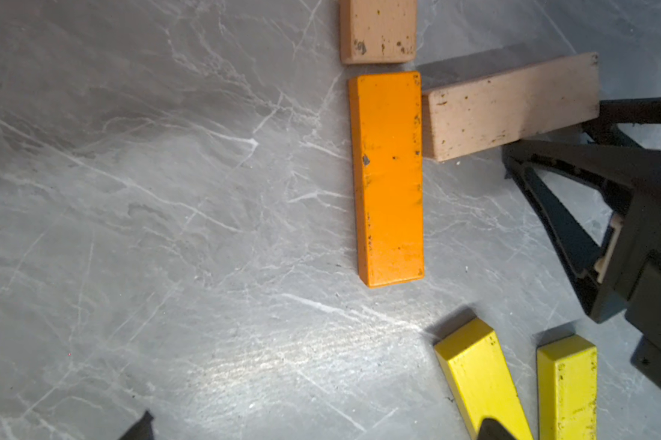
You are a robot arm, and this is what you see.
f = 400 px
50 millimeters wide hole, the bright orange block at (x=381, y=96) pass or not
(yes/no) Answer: Yes
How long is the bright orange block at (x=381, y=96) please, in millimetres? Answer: 86
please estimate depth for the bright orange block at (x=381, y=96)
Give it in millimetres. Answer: 167
